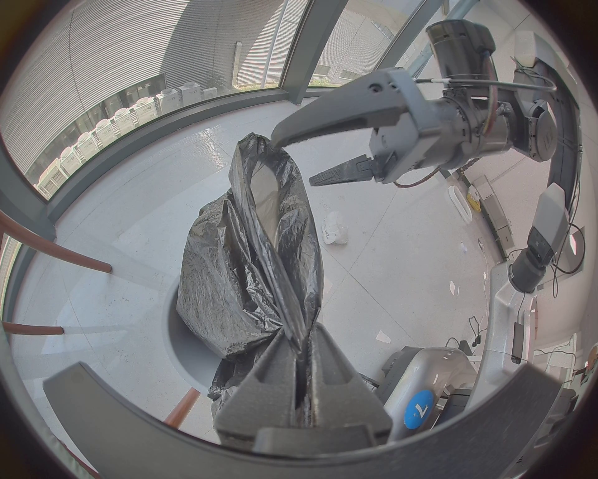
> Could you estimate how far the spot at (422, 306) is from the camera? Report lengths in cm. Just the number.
62.8
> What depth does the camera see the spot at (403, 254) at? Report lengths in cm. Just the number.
68.2
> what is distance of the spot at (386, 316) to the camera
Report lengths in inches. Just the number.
21.2
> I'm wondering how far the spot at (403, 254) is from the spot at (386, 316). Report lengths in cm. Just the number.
31.0
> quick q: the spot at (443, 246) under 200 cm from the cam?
yes
